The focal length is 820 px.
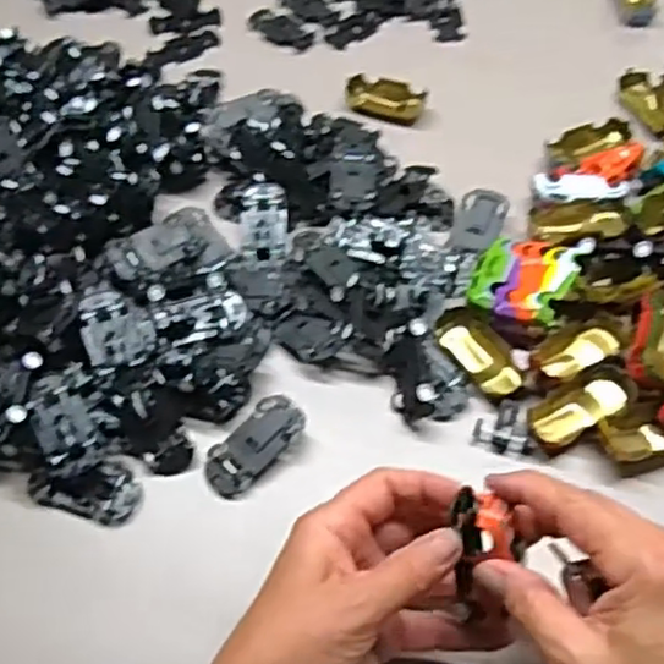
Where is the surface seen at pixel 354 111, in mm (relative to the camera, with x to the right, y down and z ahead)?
(17, -172, 647)

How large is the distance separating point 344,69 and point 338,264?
230 millimetres

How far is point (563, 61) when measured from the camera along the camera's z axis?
688mm

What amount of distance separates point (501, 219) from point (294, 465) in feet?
0.734

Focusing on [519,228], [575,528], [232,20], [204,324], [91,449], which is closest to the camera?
[575,528]

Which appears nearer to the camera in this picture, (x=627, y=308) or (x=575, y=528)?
(x=575, y=528)

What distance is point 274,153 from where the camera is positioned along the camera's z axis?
586 mm

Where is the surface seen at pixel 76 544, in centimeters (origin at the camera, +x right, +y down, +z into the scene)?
(-14.6, 12.2, 46.6)

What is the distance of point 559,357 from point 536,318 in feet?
0.099

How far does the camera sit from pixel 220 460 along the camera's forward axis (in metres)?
0.475

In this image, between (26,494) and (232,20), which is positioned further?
(232,20)

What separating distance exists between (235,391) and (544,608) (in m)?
0.232

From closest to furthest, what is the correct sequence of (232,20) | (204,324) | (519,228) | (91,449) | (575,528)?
1. (575,528)
2. (91,449)
3. (204,324)
4. (519,228)
5. (232,20)

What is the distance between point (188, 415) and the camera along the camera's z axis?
1.622 ft

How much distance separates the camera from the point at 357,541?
0.376 metres

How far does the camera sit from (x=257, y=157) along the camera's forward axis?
0.602 metres

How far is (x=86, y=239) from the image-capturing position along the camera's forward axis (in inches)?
21.10

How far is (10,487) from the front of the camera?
1.554ft

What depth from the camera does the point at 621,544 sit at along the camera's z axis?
318 mm

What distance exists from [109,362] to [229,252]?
12.5cm

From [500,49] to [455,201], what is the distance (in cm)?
19.5

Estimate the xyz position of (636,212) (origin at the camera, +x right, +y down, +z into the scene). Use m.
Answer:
(0.199, -0.078, 0.547)

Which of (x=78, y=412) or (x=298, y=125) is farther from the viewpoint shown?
(x=298, y=125)
